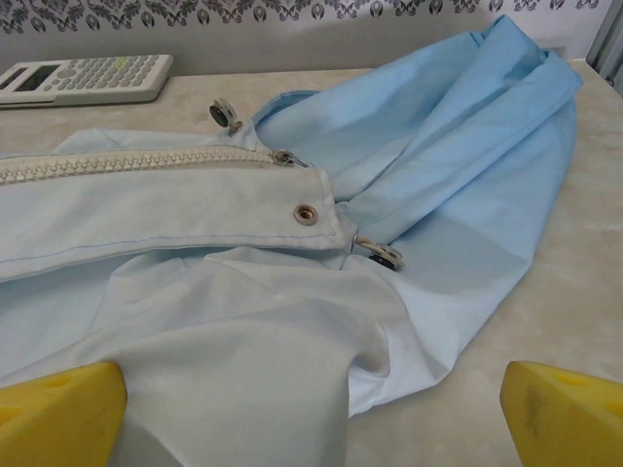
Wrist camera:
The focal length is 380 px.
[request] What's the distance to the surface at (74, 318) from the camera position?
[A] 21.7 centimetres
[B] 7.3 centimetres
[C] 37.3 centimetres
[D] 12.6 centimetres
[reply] [D]
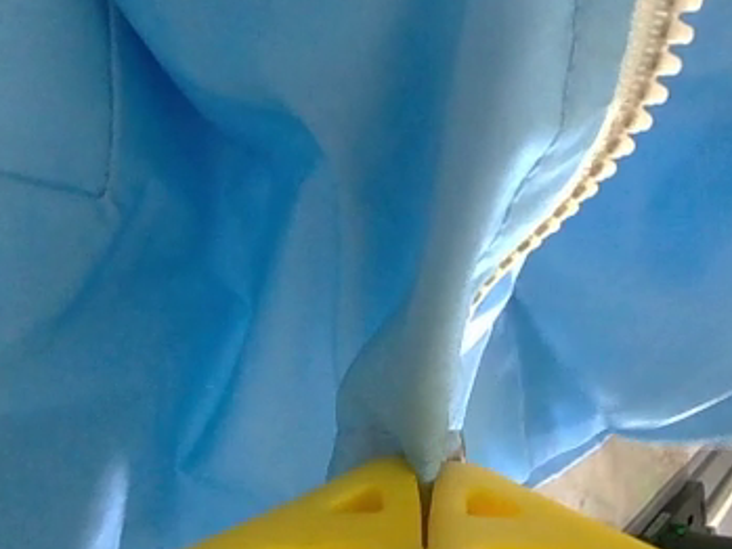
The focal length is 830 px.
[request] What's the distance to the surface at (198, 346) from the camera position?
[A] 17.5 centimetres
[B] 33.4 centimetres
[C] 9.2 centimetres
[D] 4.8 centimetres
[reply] [A]
